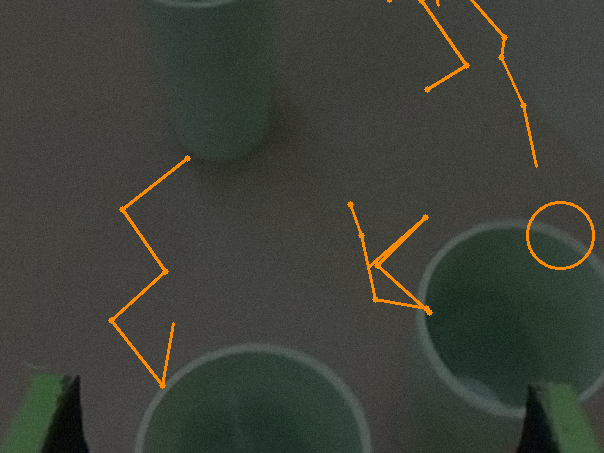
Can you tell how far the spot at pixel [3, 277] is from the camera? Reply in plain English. In camera coordinates, the spot at pixel [3, 277] has a depth of 51.9cm.
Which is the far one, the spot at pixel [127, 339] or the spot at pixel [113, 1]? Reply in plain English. Of the spot at pixel [127, 339] and the spot at pixel [113, 1], the one farther from the camera is the spot at pixel [113, 1].
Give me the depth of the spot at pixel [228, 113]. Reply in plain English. As far as I can tell, the spot at pixel [228, 113] is 51.3cm from the camera.
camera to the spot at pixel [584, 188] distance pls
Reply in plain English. The camera sees the spot at pixel [584, 188] at a depth of 55.7cm.
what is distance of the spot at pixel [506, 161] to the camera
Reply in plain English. In this image, the depth of the spot at pixel [506, 161] is roughly 56.9cm.
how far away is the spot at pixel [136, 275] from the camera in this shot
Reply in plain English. The photo places the spot at pixel [136, 275] at a depth of 52.2cm.
